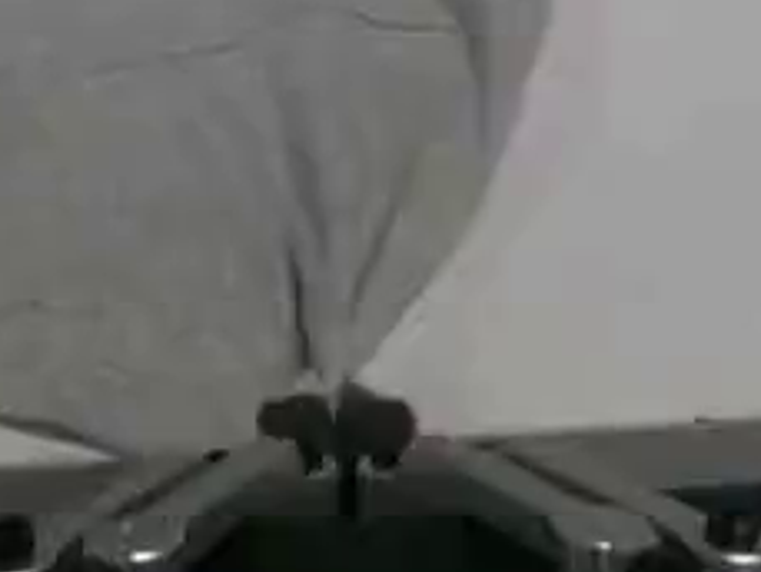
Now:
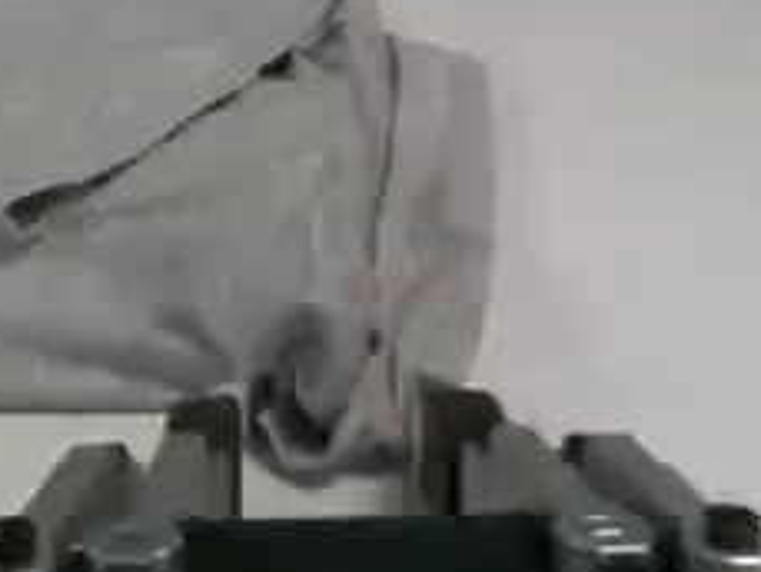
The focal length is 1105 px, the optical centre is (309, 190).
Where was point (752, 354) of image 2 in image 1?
out of view
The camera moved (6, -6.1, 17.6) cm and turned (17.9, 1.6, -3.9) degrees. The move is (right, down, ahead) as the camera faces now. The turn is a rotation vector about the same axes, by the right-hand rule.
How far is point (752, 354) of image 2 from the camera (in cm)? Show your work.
Match in image 1: out of view, so can't triangulate
Estimated depth ≈ 26.2 cm
